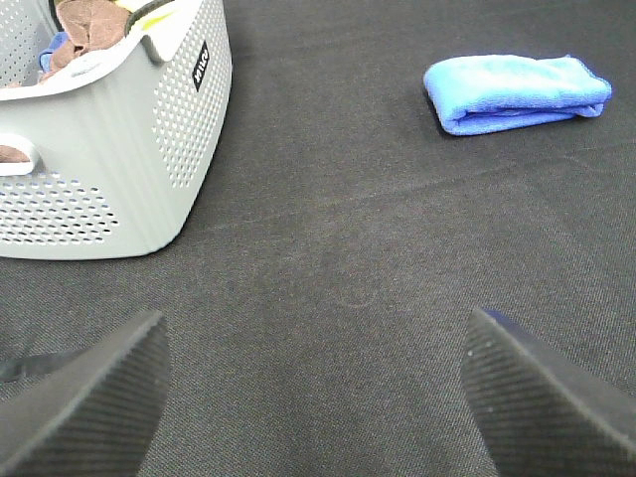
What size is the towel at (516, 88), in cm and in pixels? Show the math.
True span ~ 17.1 cm
Edges: (433, 100), (596, 77)
Apparent span = sqrt((596 - 433)**2 + (100 - 77)**2) = 165 px
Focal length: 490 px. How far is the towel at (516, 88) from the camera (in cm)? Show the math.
Depth = focal length * true span / apparent span = 490 * 17.1 / 165 = 50.8 cm
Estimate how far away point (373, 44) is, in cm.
66.3
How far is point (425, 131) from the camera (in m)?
0.543
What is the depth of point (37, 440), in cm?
6.7
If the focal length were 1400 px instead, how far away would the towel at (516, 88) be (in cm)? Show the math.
Depth = focal length * true span / apparent span = 1400 * 17.1 / 165 = 145.1 cm
